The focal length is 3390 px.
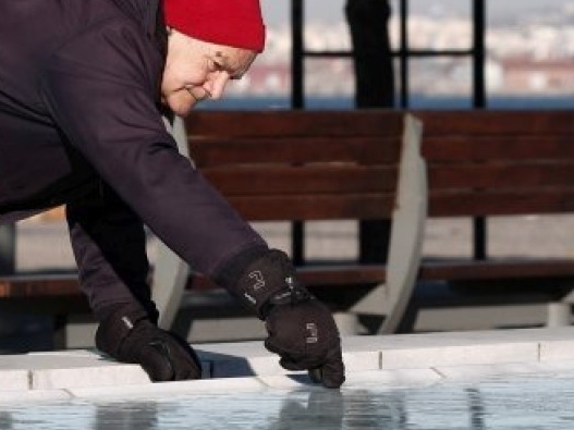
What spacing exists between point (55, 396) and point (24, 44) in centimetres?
148

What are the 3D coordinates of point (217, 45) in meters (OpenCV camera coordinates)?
(-0.14, -0.35, 6.95)

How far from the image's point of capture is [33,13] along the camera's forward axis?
7.07 m

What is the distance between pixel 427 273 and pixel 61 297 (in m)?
1.94

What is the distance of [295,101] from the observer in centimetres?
1777

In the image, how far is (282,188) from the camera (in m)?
12.8

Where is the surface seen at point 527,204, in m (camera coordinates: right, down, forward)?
(0.97, -0.04, 13.61)

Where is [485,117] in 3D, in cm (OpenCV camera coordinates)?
(78, -39, 1343)

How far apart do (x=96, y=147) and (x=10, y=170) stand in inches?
17.3

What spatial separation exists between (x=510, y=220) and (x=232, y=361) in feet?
77.7

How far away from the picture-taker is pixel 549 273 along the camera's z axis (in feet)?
45.0

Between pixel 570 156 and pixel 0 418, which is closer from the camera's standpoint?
pixel 0 418

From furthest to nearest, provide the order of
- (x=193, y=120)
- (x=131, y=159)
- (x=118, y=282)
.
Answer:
(x=193, y=120) > (x=118, y=282) > (x=131, y=159)

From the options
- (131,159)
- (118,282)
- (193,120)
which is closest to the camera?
(131,159)

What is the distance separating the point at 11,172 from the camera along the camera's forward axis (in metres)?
7.25

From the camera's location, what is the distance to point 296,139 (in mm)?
12864

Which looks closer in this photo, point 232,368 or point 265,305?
point 265,305

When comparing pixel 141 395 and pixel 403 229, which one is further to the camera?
pixel 403 229

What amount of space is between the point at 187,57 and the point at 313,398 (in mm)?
1613

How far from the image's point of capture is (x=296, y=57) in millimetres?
16995

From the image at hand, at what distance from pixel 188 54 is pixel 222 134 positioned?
5605 mm

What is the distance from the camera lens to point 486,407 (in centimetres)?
824

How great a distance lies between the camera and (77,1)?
23.0ft
